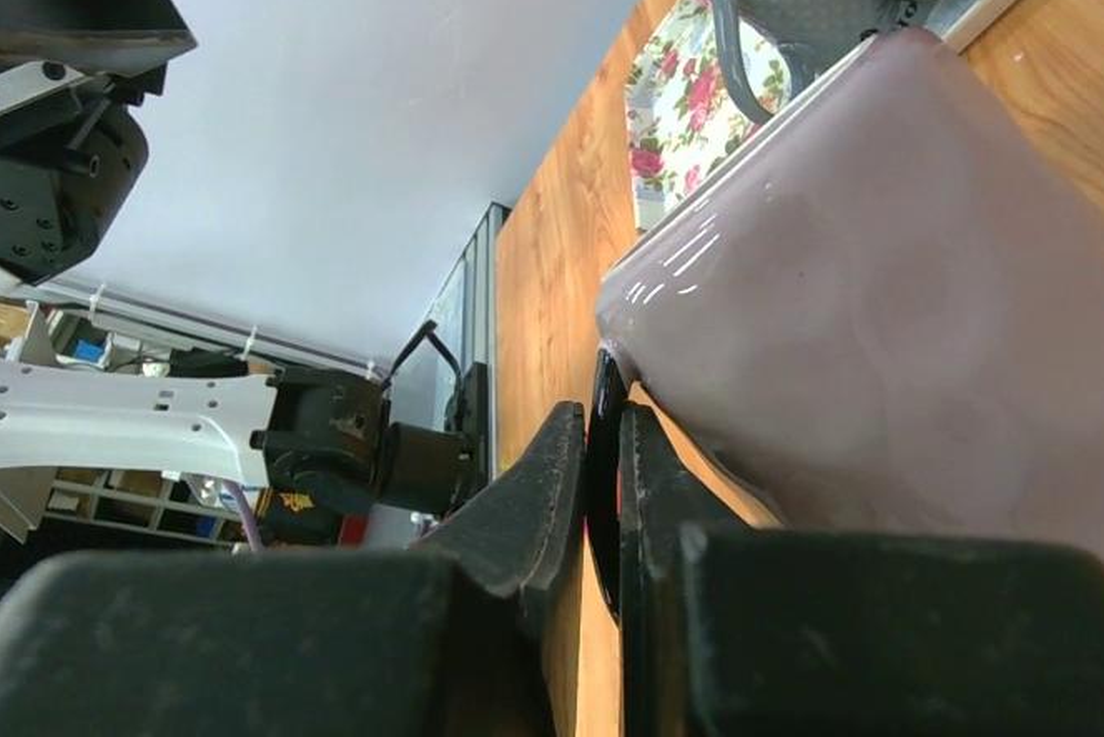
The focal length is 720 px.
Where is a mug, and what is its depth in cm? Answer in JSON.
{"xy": [890, 320], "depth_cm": 11.3}
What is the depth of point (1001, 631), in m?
0.032
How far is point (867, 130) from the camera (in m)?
0.109
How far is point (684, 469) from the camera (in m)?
0.103
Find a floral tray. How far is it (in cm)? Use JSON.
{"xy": [689, 128], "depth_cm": 41.2}
